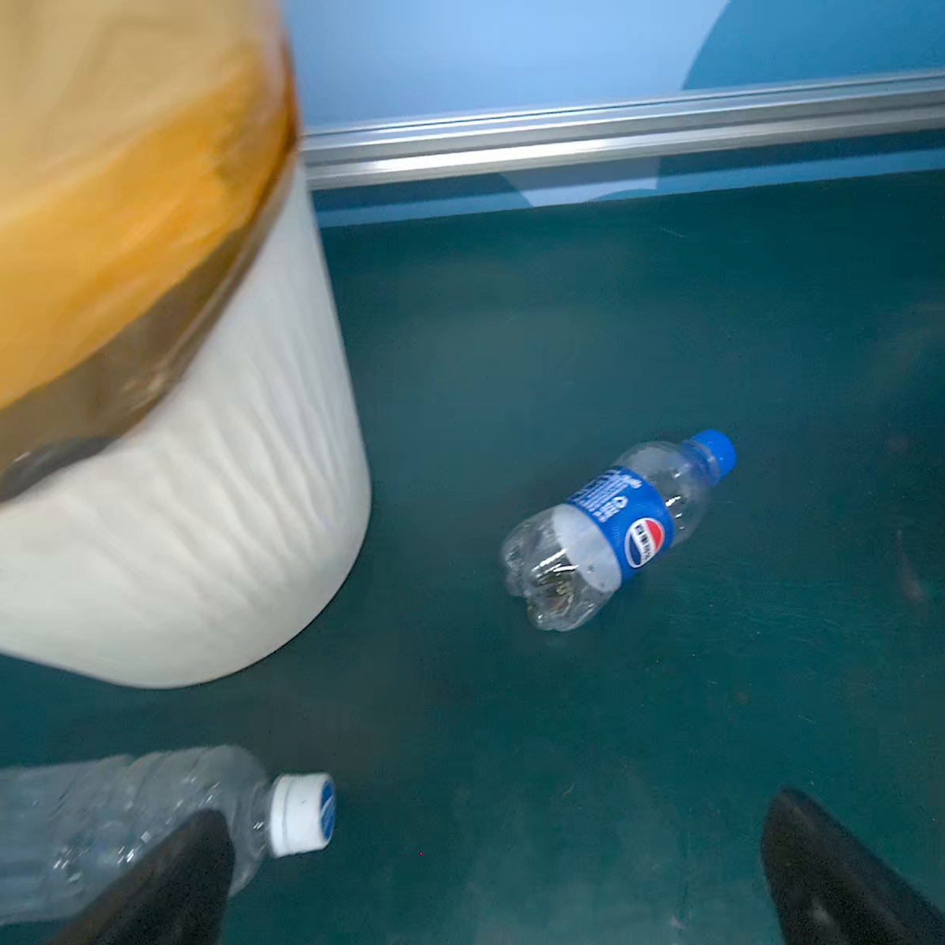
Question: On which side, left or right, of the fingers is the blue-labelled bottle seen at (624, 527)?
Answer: From what I can see, right.

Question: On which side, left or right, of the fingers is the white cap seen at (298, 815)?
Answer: From what I can see, left.

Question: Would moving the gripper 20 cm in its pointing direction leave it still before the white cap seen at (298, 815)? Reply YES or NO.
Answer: NO

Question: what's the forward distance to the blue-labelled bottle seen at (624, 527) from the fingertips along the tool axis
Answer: Still 18.1 cm.

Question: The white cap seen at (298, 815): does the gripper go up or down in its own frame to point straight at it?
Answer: For pointing at the white cap seen at (298, 815), the required vertical shift in the tool frame is down.

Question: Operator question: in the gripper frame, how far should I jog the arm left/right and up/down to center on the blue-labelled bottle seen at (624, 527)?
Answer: It's 7.1 cm to the right and 4.6 cm down in the gripper's frame.

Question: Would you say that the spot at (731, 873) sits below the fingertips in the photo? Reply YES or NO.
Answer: YES.

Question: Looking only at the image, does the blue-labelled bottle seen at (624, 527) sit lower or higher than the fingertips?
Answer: The blue-labelled bottle seen at (624, 527) is higher in the image.

